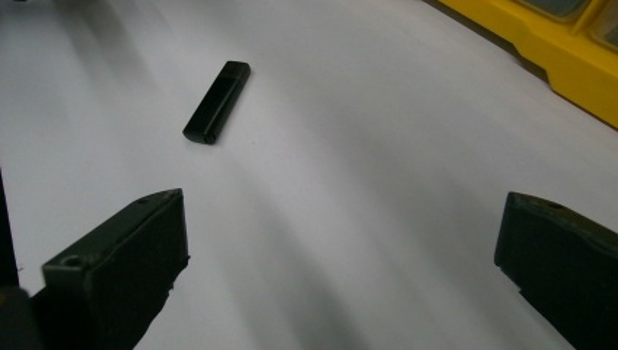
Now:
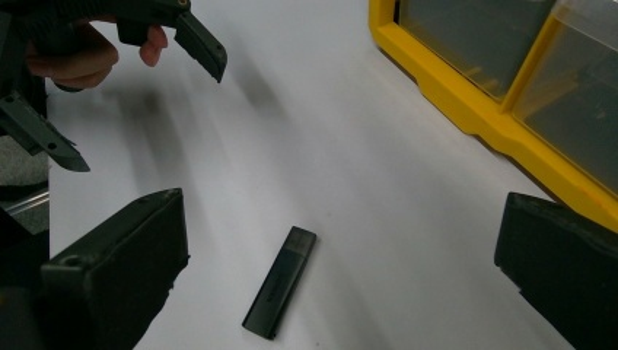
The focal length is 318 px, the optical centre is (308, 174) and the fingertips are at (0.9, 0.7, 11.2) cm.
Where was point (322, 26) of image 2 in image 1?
out of view
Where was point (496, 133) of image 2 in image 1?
out of view
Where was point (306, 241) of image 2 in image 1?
[240, 69]
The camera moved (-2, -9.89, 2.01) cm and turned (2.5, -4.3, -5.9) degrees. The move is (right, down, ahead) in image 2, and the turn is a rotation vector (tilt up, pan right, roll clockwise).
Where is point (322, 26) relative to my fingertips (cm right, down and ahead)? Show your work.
Match in image 1: out of view, so can't triangulate
Depth by eye ≈ 31.4 cm
Right of the camera = (x - centre x) * depth / focal length = (322 - 308) * 31.4 / 318 = 1.4 cm
Down from the camera = (y - centre y) * depth / focal length = (26 - 174) * 31.4 / 318 = -14.6 cm
Offset = (right, down, depth) - fingertips = (1.4, -14.6, 31.4) - (0.9, 0.7, 11.2) = (0.5, -15.3, 20.2) cm
Between the fingers? no
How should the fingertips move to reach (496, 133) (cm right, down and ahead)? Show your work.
Match in image 1: out of view, so can't triangulate
Depth by eye ≈ 19.5 cm
Right of the camera = (x - centre x) * depth / focal length = (496 - 308) * 19.5 / 318 = 11.5 cm
Down from the camera = (y - centre y) * depth / focal length = (133 - 174) * 19.5 / 318 = -2.5 cm
Offset = (right, down, depth) - fingertips = (11.5, -2.5, 19.5) - (0.9, 0.7, 11.2) = (10.6, -3.2, 8.3) cm
Between the fingers? no
